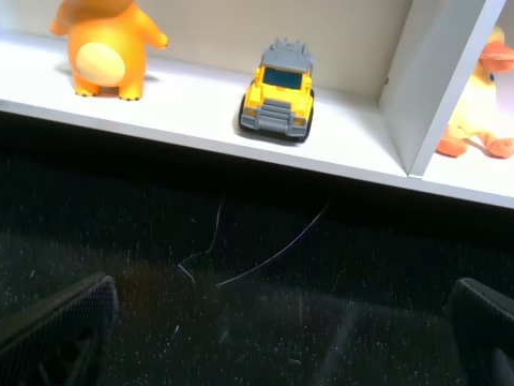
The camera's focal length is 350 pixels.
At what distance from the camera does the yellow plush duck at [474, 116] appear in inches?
13.4 inches
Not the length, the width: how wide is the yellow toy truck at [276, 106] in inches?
2.1 inches
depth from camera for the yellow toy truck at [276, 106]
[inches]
11.1 inches
